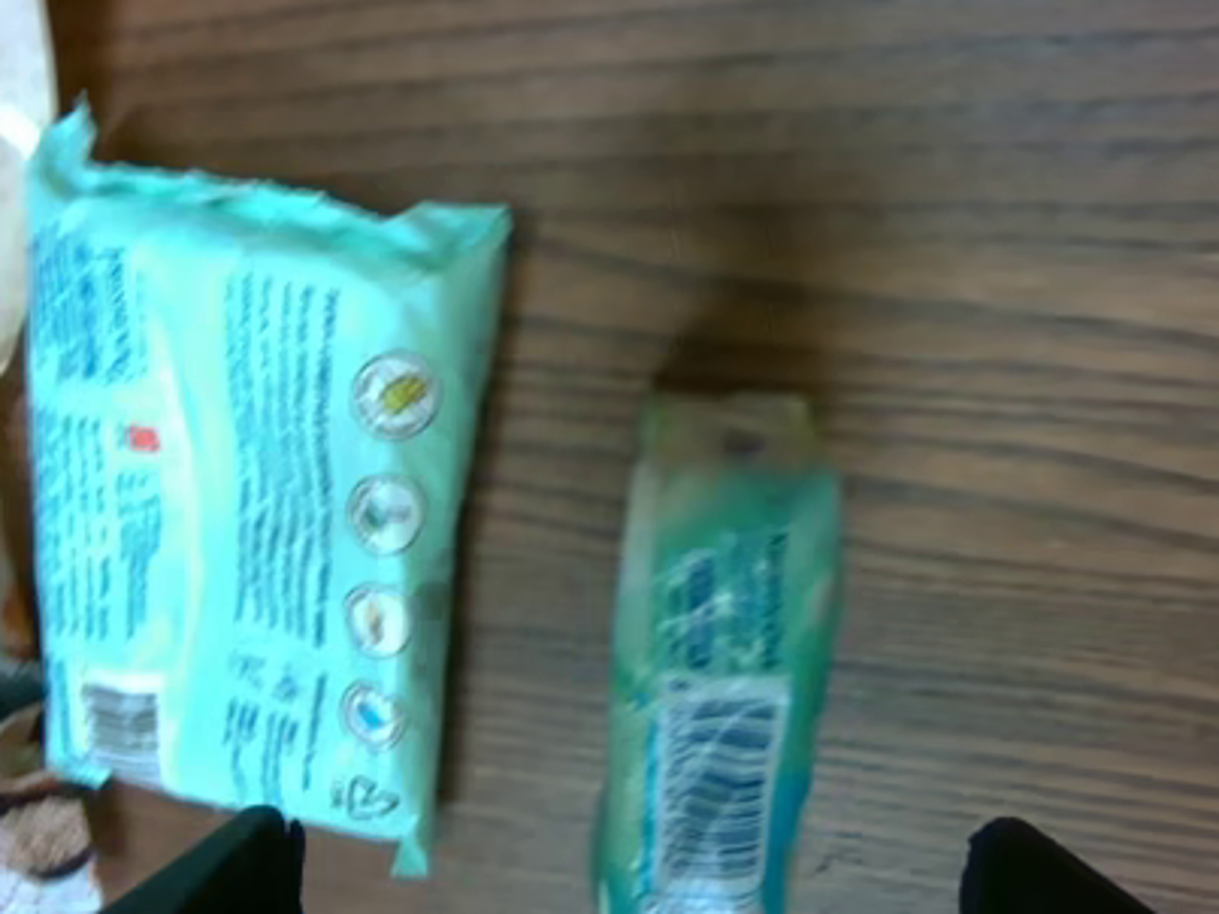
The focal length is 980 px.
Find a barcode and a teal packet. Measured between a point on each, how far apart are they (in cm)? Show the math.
Barcode: pixel (718, 724), depth ≈ 12.6 cm
Teal packet: pixel (261, 319), depth ≈ 14.4 cm
Gap across the image ≈ 8.6 cm
Depth gap = 14.4 - 12.6 = 1.8 cm
Distance = √(gap across the image² + depth gap²) = √(8.6² + 1.8²) = 8.8 cm
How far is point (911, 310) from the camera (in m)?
0.158
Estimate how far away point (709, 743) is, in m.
0.127
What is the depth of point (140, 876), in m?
0.217
